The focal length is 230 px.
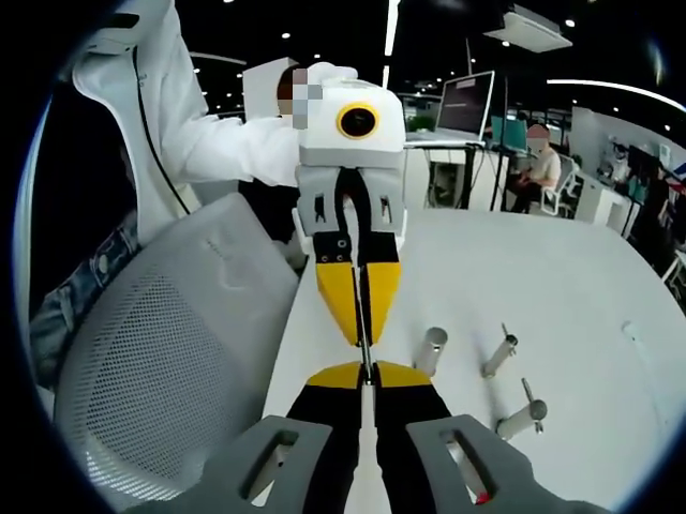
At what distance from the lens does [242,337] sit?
0.238m

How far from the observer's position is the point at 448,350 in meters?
0.227

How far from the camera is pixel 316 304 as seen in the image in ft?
0.977

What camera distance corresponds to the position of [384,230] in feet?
0.472

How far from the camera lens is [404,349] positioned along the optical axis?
235 millimetres

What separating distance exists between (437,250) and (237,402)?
0.384 meters

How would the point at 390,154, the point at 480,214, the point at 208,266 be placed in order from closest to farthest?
the point at 390,154, the point at 208,266, the point at 480,214

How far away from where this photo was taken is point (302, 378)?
20.9 cm

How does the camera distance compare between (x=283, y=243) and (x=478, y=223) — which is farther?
(x=283, y=243)

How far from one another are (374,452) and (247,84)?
5.062 meters

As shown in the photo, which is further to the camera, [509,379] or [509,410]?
[509,379]

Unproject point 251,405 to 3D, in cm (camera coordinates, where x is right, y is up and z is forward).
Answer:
(-11.9, -16.1, 20.1)

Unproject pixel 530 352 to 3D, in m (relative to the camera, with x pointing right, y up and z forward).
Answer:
(0.211, -0.110, 0.202)

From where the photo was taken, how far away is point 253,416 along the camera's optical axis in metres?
0.195

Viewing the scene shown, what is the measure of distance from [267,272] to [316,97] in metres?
0.237

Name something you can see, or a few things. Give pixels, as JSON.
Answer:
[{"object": "grey mesh chair", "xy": [162, 354]}]

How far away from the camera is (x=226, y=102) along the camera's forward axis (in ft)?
11.347

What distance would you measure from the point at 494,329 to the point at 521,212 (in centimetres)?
217.5
